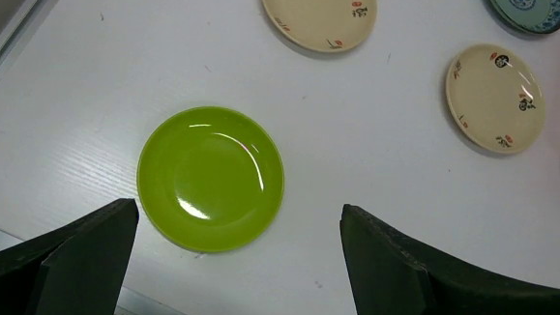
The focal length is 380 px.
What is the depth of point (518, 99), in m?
0.514
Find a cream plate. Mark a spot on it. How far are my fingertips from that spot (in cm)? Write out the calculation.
Where the fingertips would meet: pixel (236, 211), depth ≈ 14.9 cm
Cream plate: pixel (497, 106), depth ≈ 50.5 cm
Forward = object depth - fingertip depth = 50.5 - 14.9 = 35.6 cm
Right of the fingertips ≈ 33.6 cm
Down from the fingertips ≈ -10.0 cm
Distance = √(forward² + right² + down²) = √(35.6² + 33.6² + (-10.0)²) = 50.0 cm
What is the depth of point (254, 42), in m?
0.445
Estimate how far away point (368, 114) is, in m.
0.460
